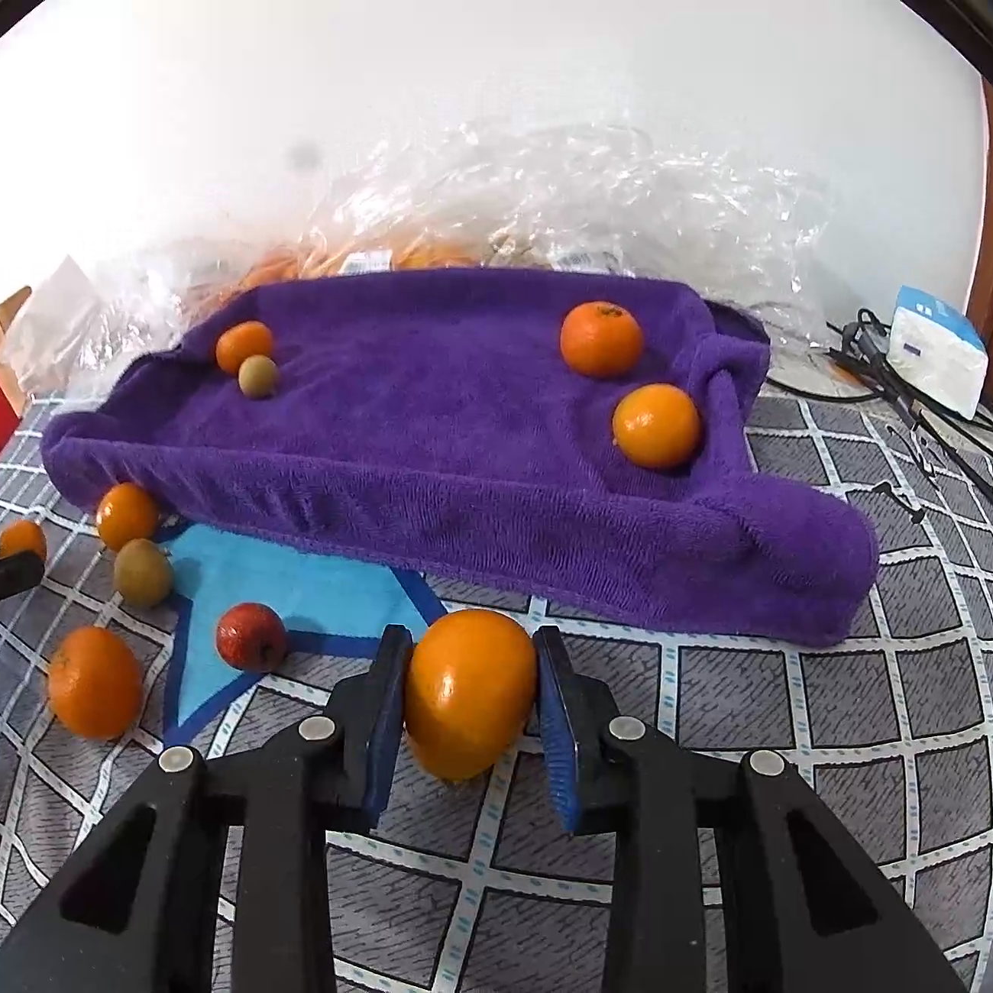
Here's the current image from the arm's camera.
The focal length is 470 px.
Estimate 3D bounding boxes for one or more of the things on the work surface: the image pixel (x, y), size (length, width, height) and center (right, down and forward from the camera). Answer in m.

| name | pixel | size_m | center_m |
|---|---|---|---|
| red round fruit | [251, 637] | [0.022, 0.016, 0.019] | [-0.076, 0.045, 0.129] |

